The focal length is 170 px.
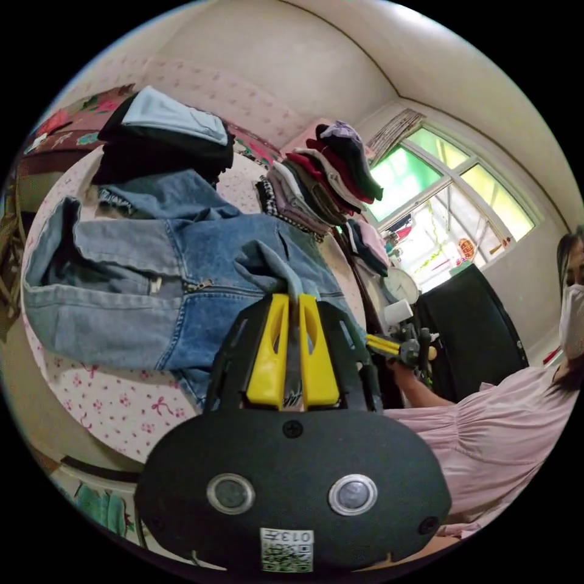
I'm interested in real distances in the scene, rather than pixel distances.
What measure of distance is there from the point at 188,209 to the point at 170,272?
18.3 cm

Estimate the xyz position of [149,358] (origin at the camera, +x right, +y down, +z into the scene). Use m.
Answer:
(-0.203, 0.087, 0.179)

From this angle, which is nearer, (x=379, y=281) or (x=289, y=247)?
(x=289, y=247)

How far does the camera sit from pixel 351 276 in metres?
0.951

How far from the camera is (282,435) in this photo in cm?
4.4

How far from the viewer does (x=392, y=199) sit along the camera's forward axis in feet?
5.510

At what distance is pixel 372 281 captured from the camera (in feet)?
3.515

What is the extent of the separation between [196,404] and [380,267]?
1.163 m

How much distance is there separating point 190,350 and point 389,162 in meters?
2.772

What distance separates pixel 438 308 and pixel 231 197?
147.0cm

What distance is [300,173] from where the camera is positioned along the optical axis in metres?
0.578

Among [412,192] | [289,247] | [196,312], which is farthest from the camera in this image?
[412,192]

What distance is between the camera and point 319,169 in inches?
20.67

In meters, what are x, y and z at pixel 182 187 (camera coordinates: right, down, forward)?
(-0.275, -0.268, 0.316)

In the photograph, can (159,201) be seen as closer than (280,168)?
Yes

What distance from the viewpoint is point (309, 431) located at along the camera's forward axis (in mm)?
45

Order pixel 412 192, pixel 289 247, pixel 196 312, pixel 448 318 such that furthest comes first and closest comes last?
pixel 412 192 → pixel 448 318 → pixel 289 247 → pixel 196 312

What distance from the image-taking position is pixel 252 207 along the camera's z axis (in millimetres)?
592

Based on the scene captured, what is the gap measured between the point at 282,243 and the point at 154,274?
16.46 inches

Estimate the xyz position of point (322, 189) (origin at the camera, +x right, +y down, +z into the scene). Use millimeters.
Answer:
(107, -399, 562)

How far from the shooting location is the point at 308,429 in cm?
4.6

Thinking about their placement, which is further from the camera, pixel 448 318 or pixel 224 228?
pixel 448 318
